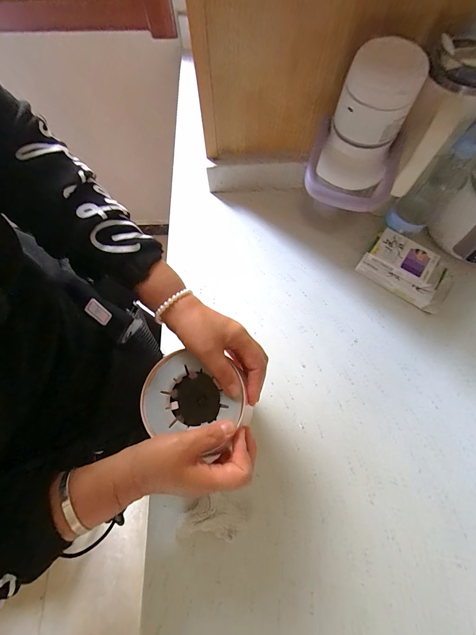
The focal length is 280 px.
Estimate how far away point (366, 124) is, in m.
0.284
